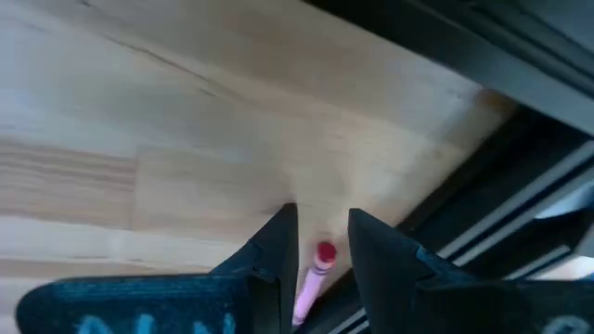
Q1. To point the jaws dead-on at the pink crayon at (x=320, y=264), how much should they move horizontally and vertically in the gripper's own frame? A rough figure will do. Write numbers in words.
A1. Zero centimetres left; three centimetres down

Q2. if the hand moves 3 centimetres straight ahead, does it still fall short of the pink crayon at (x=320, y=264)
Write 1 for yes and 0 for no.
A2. 0

